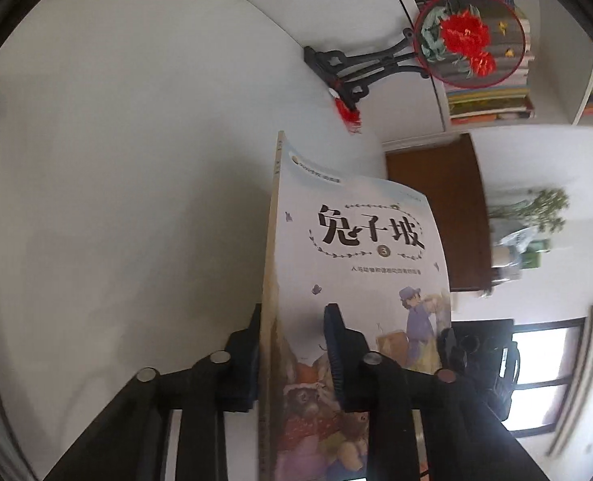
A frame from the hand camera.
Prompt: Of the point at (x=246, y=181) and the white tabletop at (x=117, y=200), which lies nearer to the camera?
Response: The white tabletop at (x=117, y=200) is closest.

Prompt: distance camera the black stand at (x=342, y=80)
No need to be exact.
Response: I'd estimate 37 cm.

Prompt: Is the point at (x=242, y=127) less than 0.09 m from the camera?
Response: no

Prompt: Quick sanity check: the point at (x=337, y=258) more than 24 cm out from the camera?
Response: no

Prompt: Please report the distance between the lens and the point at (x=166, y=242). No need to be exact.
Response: About 14 cm.

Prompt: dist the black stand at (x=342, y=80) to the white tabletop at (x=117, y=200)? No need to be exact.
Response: Somewhere around 40 cm.

